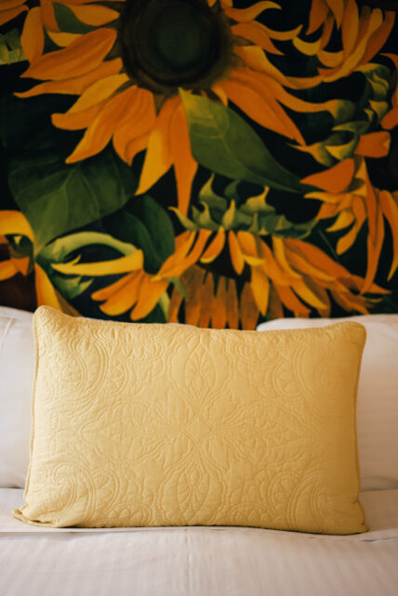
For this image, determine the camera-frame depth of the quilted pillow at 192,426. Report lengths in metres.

~1.35 m

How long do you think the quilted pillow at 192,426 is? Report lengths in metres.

~0.62 m

